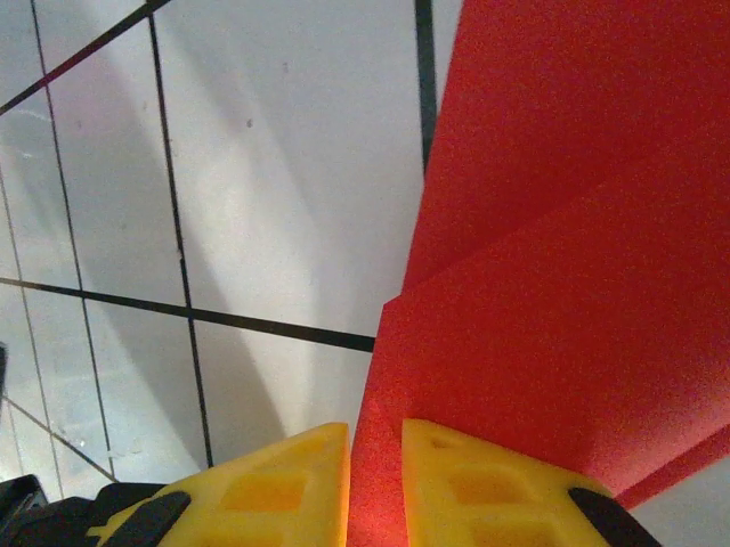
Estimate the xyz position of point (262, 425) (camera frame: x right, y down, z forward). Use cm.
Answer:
(-3.2, 4.6, 14.1)

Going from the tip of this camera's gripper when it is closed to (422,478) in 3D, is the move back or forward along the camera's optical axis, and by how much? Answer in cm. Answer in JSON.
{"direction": "back", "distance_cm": 2.6}

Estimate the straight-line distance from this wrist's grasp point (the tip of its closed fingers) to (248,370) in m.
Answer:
0.06

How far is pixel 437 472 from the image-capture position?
6.8cm

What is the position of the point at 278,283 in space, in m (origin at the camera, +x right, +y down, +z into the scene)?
(-0.024, 0.001, 0.125)

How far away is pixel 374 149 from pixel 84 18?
0.492 ft

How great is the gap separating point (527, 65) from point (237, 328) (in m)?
0.11

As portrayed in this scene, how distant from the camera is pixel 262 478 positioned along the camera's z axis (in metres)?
0.07

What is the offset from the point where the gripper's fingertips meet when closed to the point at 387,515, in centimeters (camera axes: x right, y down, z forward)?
(0.3, 1.8, 0.6)

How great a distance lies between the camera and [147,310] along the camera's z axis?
0.18 metres

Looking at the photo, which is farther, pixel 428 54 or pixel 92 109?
pixel 92 109

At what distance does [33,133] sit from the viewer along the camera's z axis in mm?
227

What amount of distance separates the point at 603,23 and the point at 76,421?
0.999 feet

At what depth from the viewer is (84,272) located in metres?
0.21

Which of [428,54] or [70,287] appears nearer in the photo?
[428,54]

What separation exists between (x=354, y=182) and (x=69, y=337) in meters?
0.22

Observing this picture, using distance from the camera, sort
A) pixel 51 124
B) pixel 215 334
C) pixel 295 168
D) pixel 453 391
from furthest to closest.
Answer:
1. pixel 51 124
2. pixel 215 334
3. pixel 295 168
4. pixel 453 391

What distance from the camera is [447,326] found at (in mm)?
81

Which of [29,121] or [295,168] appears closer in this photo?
[295,168]

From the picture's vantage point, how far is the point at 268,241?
12.4 cm

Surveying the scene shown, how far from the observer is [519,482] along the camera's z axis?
66mm

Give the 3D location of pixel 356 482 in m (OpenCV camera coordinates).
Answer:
(-0.002, 0.047, 0.103)

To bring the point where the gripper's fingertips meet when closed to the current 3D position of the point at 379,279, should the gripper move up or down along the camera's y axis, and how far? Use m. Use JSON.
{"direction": "up", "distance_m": 0.034}

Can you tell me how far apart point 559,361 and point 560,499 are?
20mm

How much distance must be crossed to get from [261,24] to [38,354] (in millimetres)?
277

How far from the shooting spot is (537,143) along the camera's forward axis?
0.07m

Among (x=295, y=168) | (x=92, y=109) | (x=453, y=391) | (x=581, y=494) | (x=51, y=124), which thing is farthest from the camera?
(x=51, y=124)
